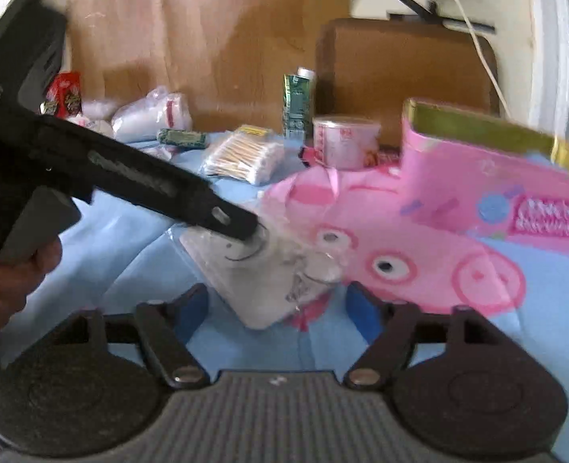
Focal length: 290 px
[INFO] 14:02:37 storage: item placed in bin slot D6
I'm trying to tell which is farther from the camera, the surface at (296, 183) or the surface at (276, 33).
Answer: For the surface at (296, 183) versus the surface at (276, 33), the deeper object is the surface at (276, 33).
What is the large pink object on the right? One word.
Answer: Box
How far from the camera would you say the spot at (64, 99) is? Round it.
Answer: The spot at (64, 99) sits 49 centimetres from the camera.
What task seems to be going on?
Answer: The gripper seems to be picking up a clear plastic-wrapped packet from a cloth-covered surface.
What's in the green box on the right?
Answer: The box is pink, not green.
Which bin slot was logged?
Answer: D6
